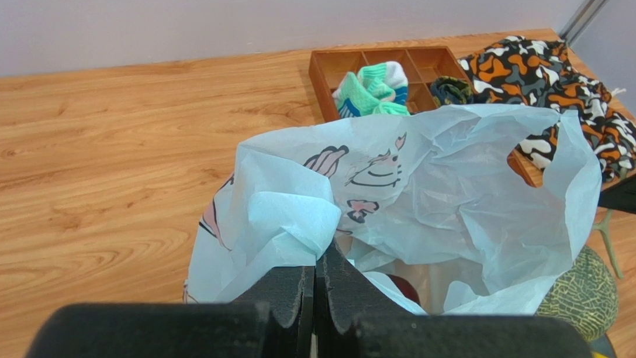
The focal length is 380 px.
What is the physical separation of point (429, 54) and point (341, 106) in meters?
0.25

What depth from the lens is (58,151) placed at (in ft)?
1.69

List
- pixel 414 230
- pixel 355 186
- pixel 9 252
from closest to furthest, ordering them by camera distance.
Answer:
pixel 355 186 < pixel 414 230 < pixel 9 252

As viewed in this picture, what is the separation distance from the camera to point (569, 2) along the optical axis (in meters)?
0.83

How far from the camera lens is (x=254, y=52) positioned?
0.68 m

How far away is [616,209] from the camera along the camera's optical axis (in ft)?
1.40

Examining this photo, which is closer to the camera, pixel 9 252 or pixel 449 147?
pixel 449 147

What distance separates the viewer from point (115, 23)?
0.56 metres

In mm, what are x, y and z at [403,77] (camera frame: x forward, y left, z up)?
(566, -127, 150)

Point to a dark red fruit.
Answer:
[404,286]

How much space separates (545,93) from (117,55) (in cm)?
73.9

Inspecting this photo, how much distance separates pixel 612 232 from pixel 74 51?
0.87 m

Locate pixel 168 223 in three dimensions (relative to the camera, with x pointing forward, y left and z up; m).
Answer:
(0.482, 0.191, -0.057)

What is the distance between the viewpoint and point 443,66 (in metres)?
0.71

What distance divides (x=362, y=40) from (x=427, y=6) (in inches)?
5.29

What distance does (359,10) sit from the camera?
0.68 metres

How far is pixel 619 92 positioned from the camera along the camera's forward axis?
76.0 cm

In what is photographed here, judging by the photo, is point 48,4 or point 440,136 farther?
point 48,4
